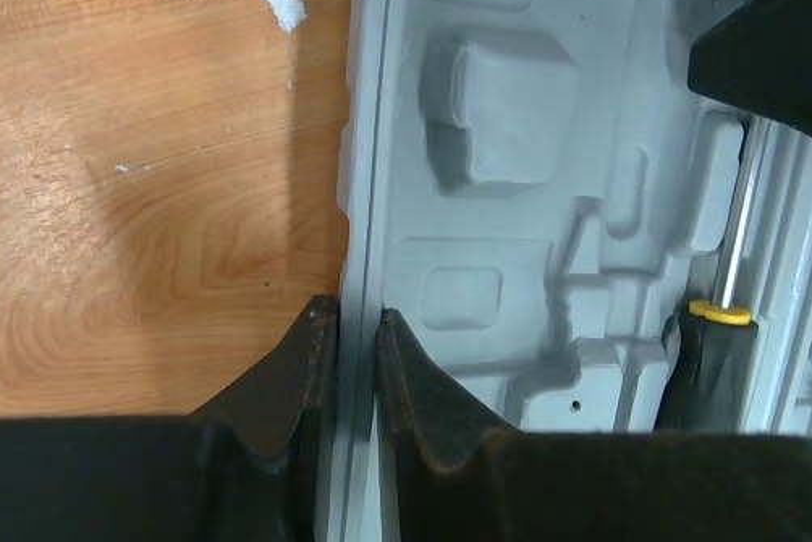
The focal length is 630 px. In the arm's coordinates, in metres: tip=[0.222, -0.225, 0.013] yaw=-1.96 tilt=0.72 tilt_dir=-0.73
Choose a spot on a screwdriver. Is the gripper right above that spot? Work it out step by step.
Screwdriver: pixel (702, 397)
Going straight down, the gripper lands at: (356, 318)
Error right in the picture: about 0.088 m
Error up in the picture: about -0.021 m
Picture right, in the arm's axes = (cos(yaw), sin(yaw)) = (cos(-1.96), sin(-1.96)) = (-0.379, -0.925)
Picture up, in the arm's axes = (-sin(yaw), cos(yaw)) = (0.925, -0.379)
Move = error right * picture right + error up * picture up = 0.088 * (-0.379, -0.925) + (-0.021) * (0.925, -0.379) = (-0.053, -0.073) m
Goal = tip + move = (0.222, -0.225) + (-0.053, -0.073) = (0.169, -0.298) m
Distance to move = sqrt((-0.053)^2 + (-0.073)^2) = 0.090 m
Lined up (within 0.02 m)? 0.090 >= 0.02, so no
